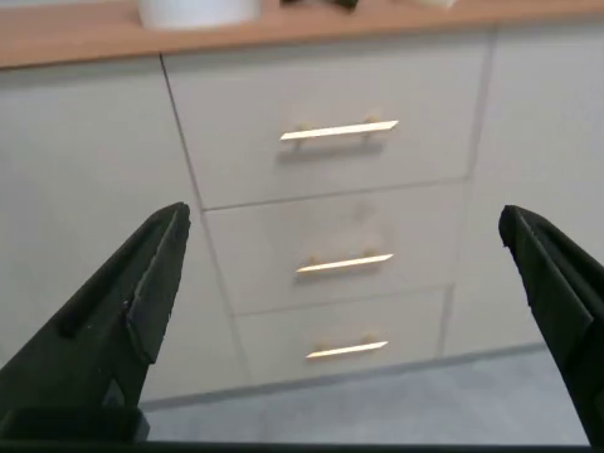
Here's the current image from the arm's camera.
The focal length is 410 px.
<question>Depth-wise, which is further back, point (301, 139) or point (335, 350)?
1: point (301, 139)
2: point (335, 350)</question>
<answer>2</answer>
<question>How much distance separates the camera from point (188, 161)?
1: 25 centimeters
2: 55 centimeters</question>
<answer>2</answer>
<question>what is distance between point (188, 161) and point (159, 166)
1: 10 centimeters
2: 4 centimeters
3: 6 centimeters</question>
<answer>2</answer>
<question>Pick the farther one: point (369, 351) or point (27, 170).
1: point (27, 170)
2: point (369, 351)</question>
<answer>2</answer>
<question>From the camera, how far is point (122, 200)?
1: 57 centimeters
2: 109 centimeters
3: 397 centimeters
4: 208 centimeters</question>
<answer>1</answer>
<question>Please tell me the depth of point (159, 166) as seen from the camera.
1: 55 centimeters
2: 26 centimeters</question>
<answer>1</answer>
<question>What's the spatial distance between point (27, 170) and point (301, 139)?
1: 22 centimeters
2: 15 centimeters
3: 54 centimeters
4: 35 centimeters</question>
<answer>4</answer>
